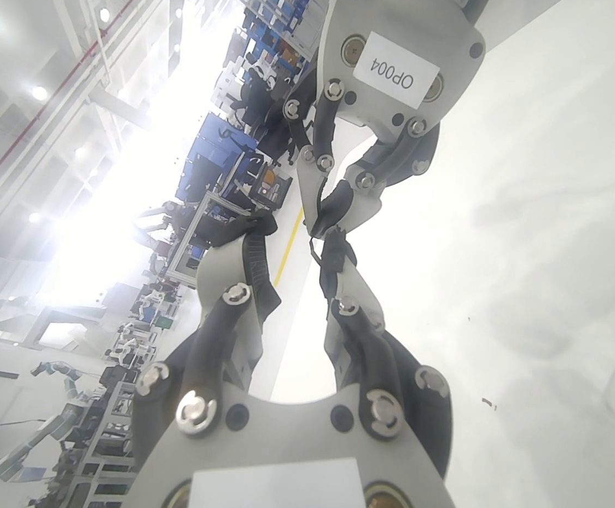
The distance from the camera to the spot at (230, 125) is 3.97 meters.
Of the spot at (304, 155) and the spot at (160, 306), the camera is farther from the spot at (160, 306).
The camera is separated from the spot at (163, 5) by 5.04 meters.
Of the spot at (3, 339) and the spot at (117, 94), nearest the camera position is the spot at (3, 339).
From the viewpoint of this photo, the spot at (321, 217) is 0.15 meters away.
As the crow flies, the spot at (321, 217) to the spot at (160, 306) is 5.96 meters.
The Euclidean distance from the spot at (304, 155) to the spot at (163, 5) measures 8.08 meters.
The Euclidean distance from the spot at (3, 339) to the spot at (117, 94) measures 5.46 meters.
